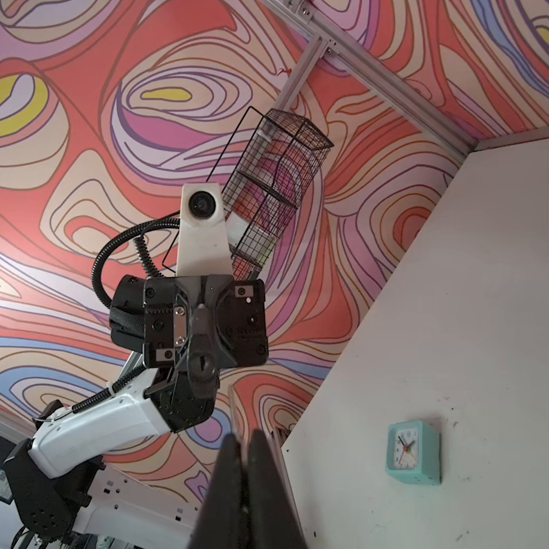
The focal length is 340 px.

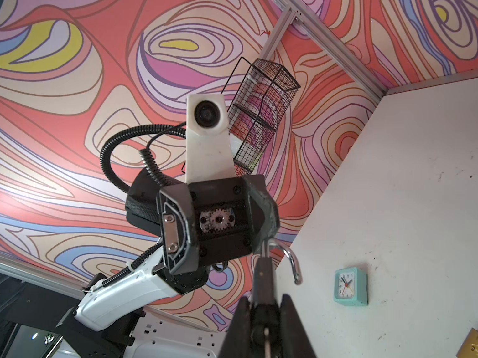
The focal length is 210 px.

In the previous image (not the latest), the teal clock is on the right.
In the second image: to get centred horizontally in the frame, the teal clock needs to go left.
